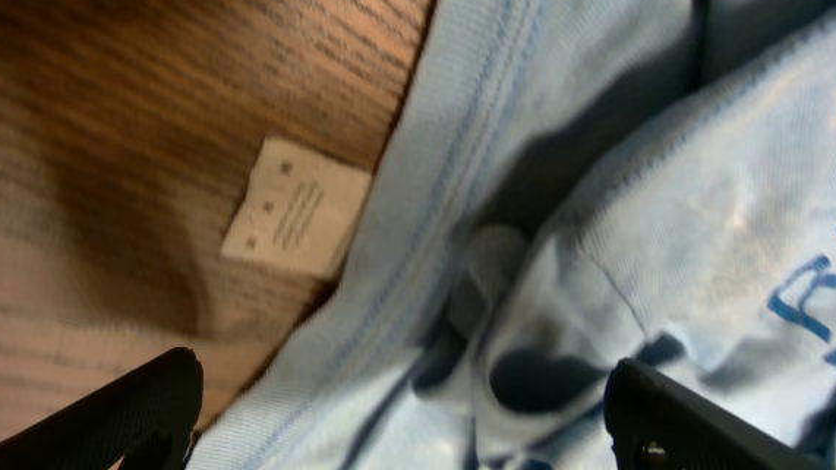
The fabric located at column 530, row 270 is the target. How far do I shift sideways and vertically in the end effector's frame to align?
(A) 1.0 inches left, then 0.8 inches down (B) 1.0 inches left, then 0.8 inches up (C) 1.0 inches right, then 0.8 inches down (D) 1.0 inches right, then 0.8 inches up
(D)
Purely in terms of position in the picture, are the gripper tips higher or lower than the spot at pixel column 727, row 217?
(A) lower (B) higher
(A)
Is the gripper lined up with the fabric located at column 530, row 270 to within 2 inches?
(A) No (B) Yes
(B)
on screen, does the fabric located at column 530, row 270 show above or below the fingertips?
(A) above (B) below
(A)
